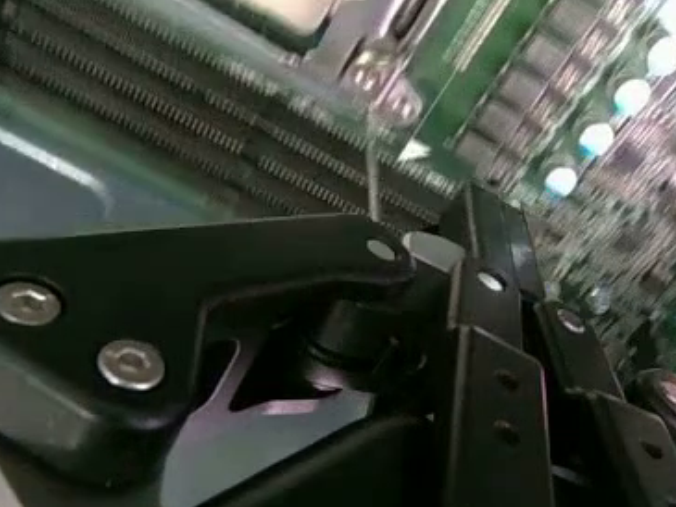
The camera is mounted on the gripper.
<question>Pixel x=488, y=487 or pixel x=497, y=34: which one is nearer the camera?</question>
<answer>pixel x=488, y=487</answer>
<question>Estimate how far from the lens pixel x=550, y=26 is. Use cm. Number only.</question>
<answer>16.8</answer>
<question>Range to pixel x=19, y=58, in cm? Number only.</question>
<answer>20.5</answer>
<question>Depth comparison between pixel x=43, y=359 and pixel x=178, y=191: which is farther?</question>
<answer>pixel x=178, y=191</answer>
